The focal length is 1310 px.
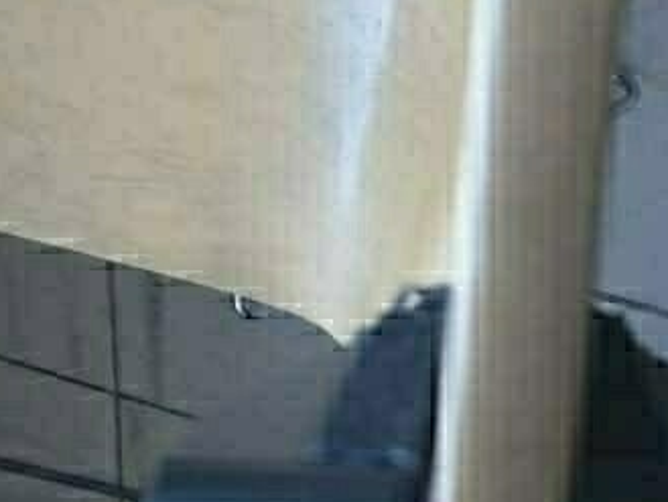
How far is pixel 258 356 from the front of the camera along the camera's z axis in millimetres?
1104

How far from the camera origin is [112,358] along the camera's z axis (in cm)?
115.6

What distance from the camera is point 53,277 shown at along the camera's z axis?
1118 mm

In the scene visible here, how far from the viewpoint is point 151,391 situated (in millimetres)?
1167

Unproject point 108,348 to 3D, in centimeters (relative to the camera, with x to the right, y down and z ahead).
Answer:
(-19.2, 8.4, 115.0)

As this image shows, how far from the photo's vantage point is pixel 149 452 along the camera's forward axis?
1.265 meters

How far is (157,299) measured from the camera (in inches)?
43.14

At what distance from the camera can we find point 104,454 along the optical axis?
4.074 feet

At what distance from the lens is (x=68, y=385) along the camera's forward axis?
1198 millimetres

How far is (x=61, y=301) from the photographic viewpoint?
1.131 m

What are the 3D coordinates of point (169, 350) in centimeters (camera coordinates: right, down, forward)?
(-13.8, 8.4, 112.9)

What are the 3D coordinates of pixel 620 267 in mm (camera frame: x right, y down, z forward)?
(208, 12, 935)
